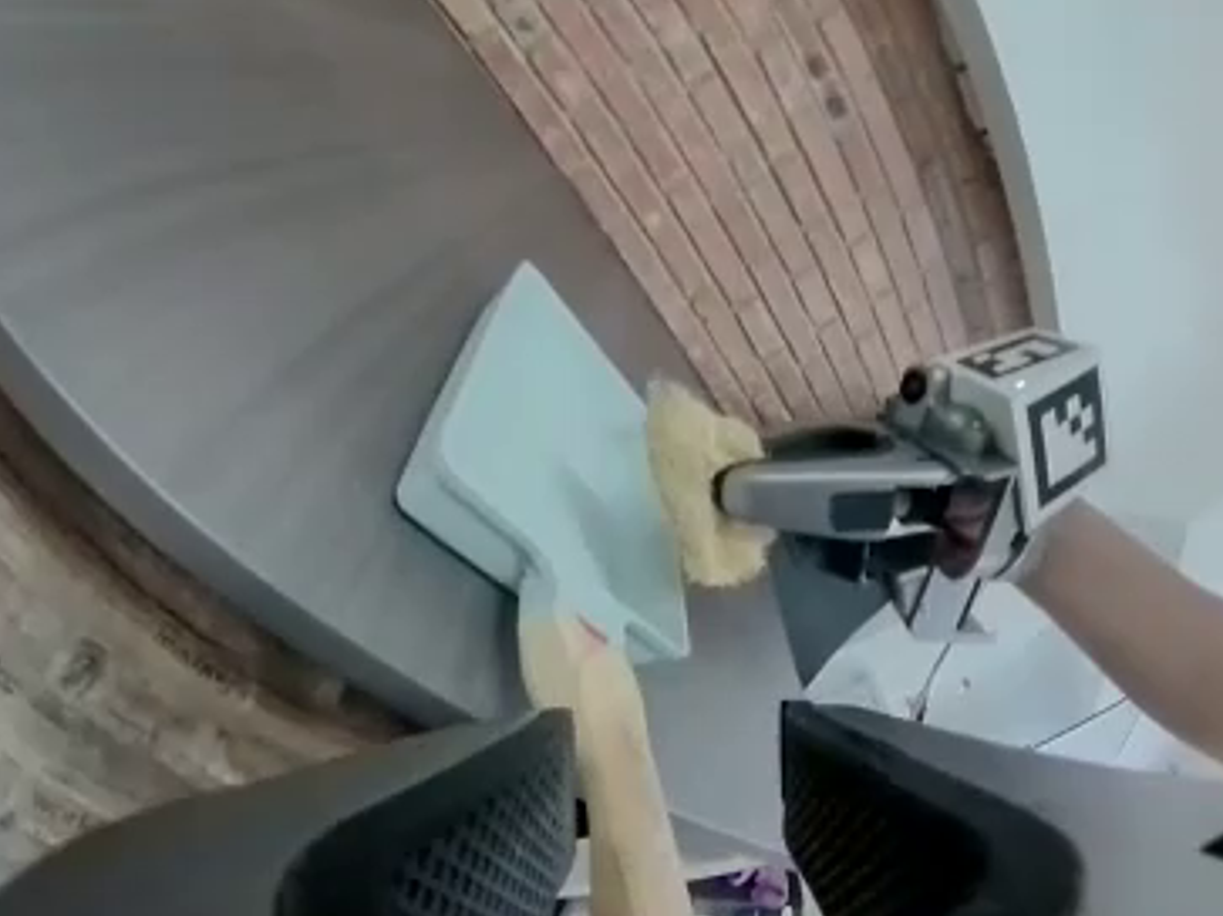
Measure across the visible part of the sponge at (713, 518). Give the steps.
Real span ~ 8.2 cm
Endpoints: (700, 400), (721, 588)
Apparent span = sqrt((721 - 700)**2 + (588 - 400)**2) = 189 px
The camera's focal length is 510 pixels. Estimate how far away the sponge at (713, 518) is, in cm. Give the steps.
Distance from the camera = focal length * real span / apparent span = 510 * 8.2 / 189 = 22.1 cm
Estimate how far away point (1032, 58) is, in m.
0.531
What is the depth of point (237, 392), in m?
0.124
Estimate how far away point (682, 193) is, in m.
0.760
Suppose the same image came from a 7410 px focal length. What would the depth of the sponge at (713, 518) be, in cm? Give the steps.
Distance from the camera = focal length * real span / apparent span = 7410 * 8.2 / 189 = 321.5 cm
